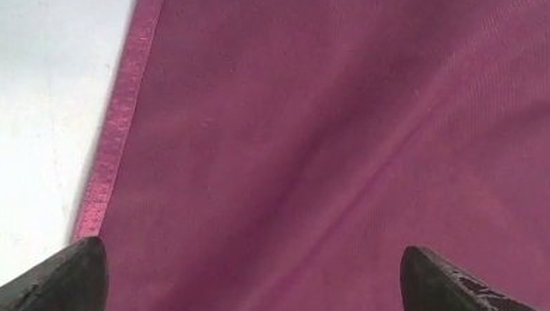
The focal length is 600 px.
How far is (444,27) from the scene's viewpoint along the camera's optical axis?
23.5 cm

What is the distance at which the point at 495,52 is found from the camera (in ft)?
0.806

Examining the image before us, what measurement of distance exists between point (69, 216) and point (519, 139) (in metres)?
0.184

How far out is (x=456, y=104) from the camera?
244 millimetres

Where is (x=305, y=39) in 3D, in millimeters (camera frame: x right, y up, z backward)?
(10, 41, -216)

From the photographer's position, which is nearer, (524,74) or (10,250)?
(10,250)

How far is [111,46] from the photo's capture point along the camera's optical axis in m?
0.194

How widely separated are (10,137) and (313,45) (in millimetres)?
107

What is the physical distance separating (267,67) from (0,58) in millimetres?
86

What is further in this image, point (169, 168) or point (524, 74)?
point (524, 74)

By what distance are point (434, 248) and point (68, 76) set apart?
160 millimetres

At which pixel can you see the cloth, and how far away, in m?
(444, 88), 0.240 m

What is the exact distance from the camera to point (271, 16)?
21.0cm

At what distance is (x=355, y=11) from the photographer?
0.221 metres

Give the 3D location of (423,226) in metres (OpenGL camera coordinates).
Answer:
(0.061, -0.029, -0.249)

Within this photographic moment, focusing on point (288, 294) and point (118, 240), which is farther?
point (288, 294)

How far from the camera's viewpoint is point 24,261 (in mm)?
195

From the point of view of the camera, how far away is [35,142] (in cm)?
19.0
